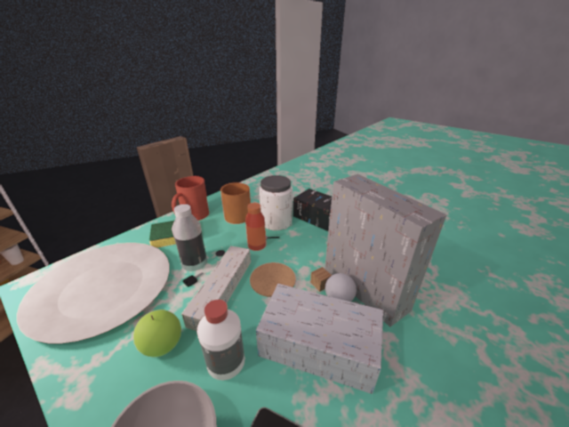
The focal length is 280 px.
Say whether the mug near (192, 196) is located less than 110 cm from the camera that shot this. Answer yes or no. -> yes
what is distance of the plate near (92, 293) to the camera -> 54.2 cm
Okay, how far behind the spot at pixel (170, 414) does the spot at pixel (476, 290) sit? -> 19.2 cm
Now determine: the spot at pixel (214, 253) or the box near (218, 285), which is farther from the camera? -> the spot at pixel (214, 253)
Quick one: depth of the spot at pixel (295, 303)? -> 44.1 cm
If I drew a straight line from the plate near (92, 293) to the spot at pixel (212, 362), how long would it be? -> 32.2 cm
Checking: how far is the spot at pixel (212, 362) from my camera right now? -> 38.4 cm
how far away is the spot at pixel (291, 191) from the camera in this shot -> 68.8 cm
